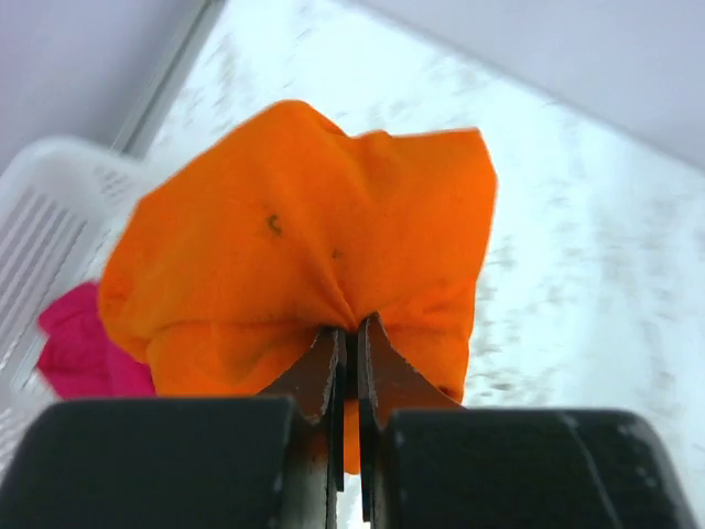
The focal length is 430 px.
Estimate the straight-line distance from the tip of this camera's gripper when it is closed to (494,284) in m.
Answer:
0.417

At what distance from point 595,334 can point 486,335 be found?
0.154 metres

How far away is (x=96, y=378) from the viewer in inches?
15.34

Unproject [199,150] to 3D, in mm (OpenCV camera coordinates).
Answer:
(-179, -130, 485)

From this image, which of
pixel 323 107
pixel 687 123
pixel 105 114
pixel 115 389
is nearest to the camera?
pixel 115 389

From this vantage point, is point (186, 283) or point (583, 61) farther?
point (583, 61)

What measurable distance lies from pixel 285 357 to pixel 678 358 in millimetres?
629

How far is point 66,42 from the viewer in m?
0.372

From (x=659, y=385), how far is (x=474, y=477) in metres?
0.662

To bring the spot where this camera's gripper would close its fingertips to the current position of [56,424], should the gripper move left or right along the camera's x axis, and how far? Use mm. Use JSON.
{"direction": "left", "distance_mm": 21}

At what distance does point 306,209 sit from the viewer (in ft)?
0.454

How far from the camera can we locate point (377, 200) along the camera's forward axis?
14.0 centimetres

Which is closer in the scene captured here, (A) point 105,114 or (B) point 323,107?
(A) point 105,114

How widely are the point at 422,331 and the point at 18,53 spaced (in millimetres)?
385

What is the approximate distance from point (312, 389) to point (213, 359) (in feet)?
0.199

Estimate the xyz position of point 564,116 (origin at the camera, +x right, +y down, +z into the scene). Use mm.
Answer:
(291, -212, 606)

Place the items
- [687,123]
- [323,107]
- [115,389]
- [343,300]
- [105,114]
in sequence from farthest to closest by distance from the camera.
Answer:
[687,123]
[323,107]
[105,114]
[115,389]
[343,300]

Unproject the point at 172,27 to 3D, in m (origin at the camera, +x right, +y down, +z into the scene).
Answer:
(-0.225, -0.289, 0.517)

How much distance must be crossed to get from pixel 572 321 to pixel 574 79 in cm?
31.7

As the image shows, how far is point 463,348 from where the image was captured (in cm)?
14.9

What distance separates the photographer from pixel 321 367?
0.310ft

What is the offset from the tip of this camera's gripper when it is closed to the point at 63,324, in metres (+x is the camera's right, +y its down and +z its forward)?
(-0.273, 0.036, 0.248)

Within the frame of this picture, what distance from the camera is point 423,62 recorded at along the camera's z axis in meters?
0.572

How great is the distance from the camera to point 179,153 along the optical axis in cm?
47.9

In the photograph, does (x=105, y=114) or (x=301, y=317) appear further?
(x=105, y=114)

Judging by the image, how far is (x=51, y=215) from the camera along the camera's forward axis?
0.381 metres

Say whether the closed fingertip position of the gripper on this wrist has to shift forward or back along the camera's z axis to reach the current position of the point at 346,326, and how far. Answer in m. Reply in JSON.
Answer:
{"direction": "back", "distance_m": 0.022}
